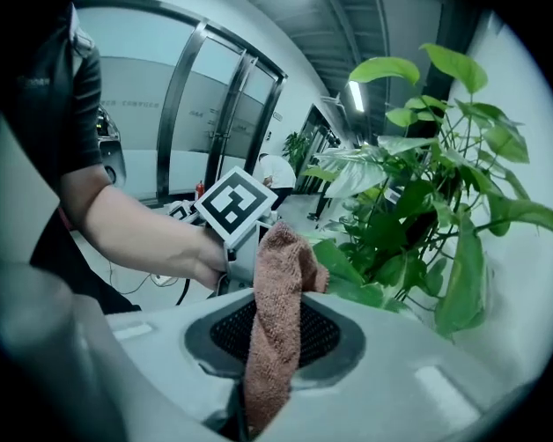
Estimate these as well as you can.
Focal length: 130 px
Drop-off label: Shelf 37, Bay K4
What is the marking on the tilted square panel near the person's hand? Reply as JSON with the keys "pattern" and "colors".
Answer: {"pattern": "blocky square marker code", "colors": ["black", "white"]}
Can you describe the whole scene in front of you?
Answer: I see an indoor space with glass doors and a ceiling light, with a leafy green plant on the right. A brownish-pink cloth is in front of me, and a person in a dark short-sleeved top is reaching in from the left. Another person in a white top is bending over in the background.
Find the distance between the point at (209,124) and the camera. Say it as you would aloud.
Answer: One hundred fifty-one centimetres.
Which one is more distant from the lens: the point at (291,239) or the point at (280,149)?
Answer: The point at (280,149).
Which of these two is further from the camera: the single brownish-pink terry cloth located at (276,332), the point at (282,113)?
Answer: The point at (282,113).
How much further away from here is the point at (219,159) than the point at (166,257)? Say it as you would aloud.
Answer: One hundred eighty-two centimetres.
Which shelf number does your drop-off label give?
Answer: The label gives shelf 37.
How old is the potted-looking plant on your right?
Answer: I can't tell the plant's age from this photo.
